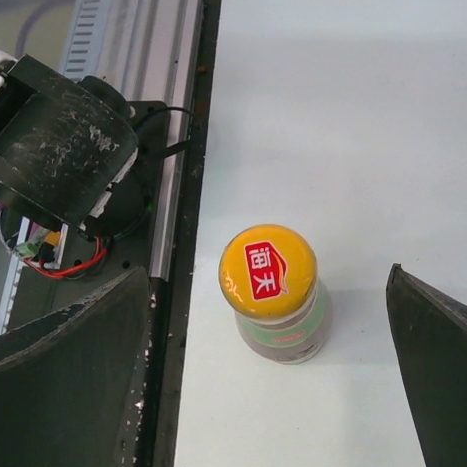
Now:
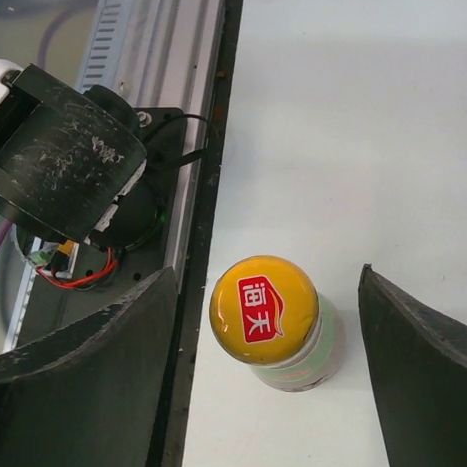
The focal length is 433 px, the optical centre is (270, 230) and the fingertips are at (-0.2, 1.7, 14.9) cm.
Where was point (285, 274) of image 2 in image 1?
[287, 239]
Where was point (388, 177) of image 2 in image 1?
[365, 165]
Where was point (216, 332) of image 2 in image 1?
[225, 293]
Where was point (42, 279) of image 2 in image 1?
[30, 270]
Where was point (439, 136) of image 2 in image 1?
[411, 126]
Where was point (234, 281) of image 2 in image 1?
[241, 247]
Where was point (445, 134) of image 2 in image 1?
[416, 125]
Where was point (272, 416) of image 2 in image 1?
[262, 392]
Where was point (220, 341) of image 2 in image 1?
[229, 300]
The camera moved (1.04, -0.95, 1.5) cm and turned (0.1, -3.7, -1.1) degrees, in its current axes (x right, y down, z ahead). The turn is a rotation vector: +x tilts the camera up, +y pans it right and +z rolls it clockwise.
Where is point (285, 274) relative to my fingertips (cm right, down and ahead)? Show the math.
Same point in image 1: (287, 239)
Lens distortion: small
Without the rotation = (287, 239) rotated by (-0.1, 3.7, 1.1) degrees = (315, 240)
Disparity in y = 240 - 274 = -34 px
Pixels from centre = 240 - 230 = 10 px
Depth = (focal length × move down - pixels from centre × move ahead) / disparity = (433 × (-0.95) - 10 × 1.5) / (-34) = (-411.35 - 15) / (-34) = -426.35 / (-34) = 12.5 cm
Right of the camera = (x - centre x) × depth / focal length = (285 - 270) × 12.5 / 433 = 0.4 cm
Down from the camera = (y - centre y) × depth / focal length = (274 - 230) × 12.5 / 433 = 1.3 cm
From the fingertips = (right, down, depth) - fingertips = (0.4, 1.3, 12.5) - (-0.2, 1.7, 14.9) = (0.6, -0.4, -2.4) cm
Between the fingers? no
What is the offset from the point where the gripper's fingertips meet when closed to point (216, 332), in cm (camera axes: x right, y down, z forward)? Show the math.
Same point in image 1: (225, 293)
Lens distortion: small
Without the rotation = (225, 293) rotated by (-0.1, 3.7, 1.1) degrees = (252, 293)
Disparity in y = 293 - 332 = -39 px
Pixels from centre = 293 - 230 = 63 px
Depth = (focal length × move down - pixels from centre × move ahead) / disparity = (433 × (-0.95) - 63 × 1.5) / (-39) = (-411.35 - 94.5) / (-39) = -505.85 / (-39) = 13.0 cm
Right of the camera = (x - centre x) × depth / focal length = (216 - 270) × 13.0 / 433 = -1.6 cm
Down from the camera = (y - centre y) × depth / focal length = (332 - 230) × 13.0 / 433 = 3.1 cm
From the fingertips = (right, down, depth) - fingertips = (-1.6, 3.1, 13.0) - (-0.2, 1.7, 14.9) = (-1.4, 1.4, -1.9) cm
Between the fingers? yes
